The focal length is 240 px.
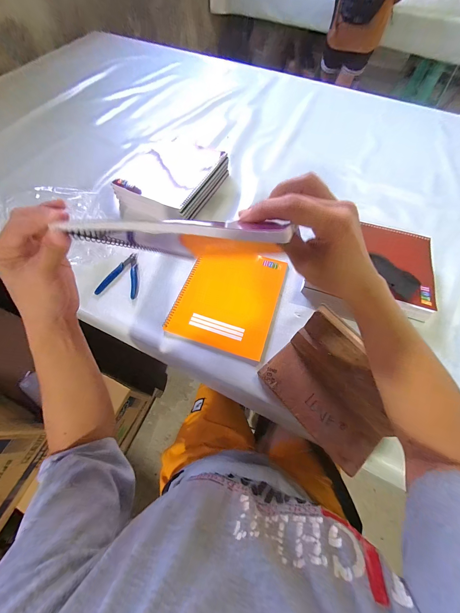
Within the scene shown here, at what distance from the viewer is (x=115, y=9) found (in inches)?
48.31

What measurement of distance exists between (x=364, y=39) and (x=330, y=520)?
7.728 feet

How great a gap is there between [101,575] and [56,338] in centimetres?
20.3

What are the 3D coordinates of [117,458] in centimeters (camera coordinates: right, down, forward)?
(-13.9, 18.8, 29.5)

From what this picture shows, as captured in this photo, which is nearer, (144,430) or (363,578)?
(363,578)

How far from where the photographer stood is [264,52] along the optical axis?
6.184 ft

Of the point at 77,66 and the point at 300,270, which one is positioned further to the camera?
the point at 77,66

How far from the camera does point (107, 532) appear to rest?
230 millimetres

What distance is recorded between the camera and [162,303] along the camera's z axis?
0.51 metres

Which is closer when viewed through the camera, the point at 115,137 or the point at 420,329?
the point at 420,329

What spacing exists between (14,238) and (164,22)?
2096mm

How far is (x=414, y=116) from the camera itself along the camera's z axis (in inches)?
32.23

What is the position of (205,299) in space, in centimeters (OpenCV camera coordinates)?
(-5.2, -1.5, 51.3)

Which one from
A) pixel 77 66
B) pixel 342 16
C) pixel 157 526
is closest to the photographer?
pixel 157 526

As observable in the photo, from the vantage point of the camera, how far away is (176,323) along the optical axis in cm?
48.0

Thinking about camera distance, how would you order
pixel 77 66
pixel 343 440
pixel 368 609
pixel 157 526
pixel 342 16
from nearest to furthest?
pixel 368 609
pixel 157 526
pixel 343 440
pixel 77 66
pixel 342 16

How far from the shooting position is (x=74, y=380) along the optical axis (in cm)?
28.1

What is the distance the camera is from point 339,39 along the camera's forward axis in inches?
58.08

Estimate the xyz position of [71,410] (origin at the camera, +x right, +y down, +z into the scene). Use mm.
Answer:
(-187, 122, 283)

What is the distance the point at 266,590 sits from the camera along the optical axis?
17.2cm

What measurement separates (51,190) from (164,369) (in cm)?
87.2

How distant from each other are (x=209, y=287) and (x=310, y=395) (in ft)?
0.95

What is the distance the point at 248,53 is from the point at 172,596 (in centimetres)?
286.6
